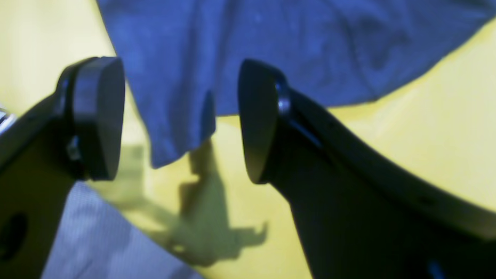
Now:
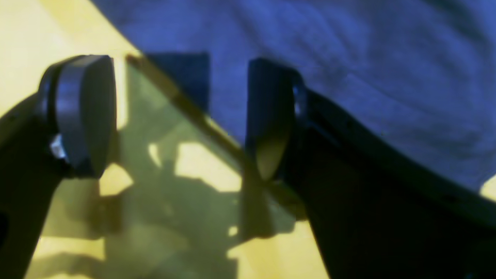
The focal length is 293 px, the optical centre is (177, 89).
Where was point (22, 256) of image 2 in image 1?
on the gripper
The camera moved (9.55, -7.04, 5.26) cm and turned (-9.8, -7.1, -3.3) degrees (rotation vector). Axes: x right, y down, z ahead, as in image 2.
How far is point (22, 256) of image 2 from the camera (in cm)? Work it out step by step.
Same point in image 1: it moves with the camera, so can't triangulate
Depth by eye: about 7.2 cm
